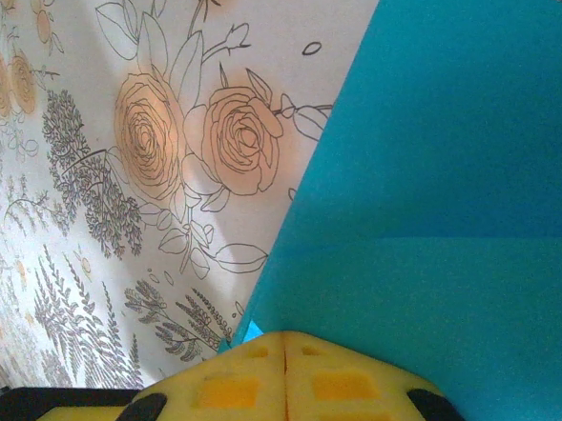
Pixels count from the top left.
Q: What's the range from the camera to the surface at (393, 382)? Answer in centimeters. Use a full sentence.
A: The surface at (393, 382) is at a depth of 6.6 cm.
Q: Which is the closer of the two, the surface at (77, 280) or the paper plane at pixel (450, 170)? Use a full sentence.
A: For the surface at (77, 280) versus the paper plane at pixel (450, 170), closer to the camera is the paper plane at pixel (450, 170).
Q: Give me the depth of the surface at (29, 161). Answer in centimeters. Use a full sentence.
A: The surface at (29, 161) sits 19.5 cm from the camera.
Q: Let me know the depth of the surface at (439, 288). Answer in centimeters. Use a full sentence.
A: The depth of the surface at (439, 288) is 6.2 cm.
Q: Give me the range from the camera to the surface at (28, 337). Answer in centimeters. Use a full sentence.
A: The surface at (28, 337) sits 30.0 cm from the camera.
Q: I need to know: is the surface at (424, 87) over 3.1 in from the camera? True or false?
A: false
